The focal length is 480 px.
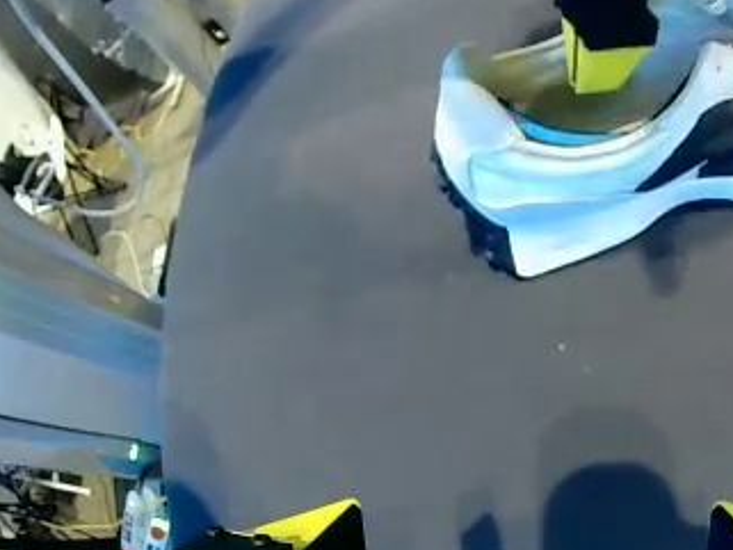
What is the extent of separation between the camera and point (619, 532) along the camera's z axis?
0.184 m

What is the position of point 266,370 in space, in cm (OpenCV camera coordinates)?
(-7.0, 6.1, 31.6)

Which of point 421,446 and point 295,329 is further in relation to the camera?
point 295,329

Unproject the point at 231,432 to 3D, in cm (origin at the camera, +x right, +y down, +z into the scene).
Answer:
(-10.0, 10.2, 31.5)

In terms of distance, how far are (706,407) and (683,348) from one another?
0.034m

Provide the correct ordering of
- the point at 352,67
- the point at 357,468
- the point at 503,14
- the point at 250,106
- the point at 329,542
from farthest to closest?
1. the point at 250,106
2. the point at 352,67
3. the point at 503,14
4. the point at 357,468
5. the point at 329,542

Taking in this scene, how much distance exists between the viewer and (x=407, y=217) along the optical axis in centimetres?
30.5

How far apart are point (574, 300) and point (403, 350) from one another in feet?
0.330

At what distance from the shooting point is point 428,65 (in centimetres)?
35.5

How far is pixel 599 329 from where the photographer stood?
0.736ft

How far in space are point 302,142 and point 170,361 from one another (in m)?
0.201

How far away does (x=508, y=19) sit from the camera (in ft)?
1.120

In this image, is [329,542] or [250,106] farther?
[250,106]

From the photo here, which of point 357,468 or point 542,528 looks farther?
point 357,468

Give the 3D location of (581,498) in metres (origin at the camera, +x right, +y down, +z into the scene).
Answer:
(0.100, 0.110, 0.199)

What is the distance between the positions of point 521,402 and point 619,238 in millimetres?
102

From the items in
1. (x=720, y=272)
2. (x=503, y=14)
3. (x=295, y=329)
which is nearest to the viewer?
(x=720, y=272)

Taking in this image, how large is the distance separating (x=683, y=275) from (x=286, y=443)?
25.6 centimetres

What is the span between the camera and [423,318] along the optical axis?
0.274 meters

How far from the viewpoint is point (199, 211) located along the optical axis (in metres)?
0.416

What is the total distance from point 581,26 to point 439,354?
182 millimetres

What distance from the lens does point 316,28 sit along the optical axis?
0.453 m

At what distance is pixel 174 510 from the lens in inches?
12.68
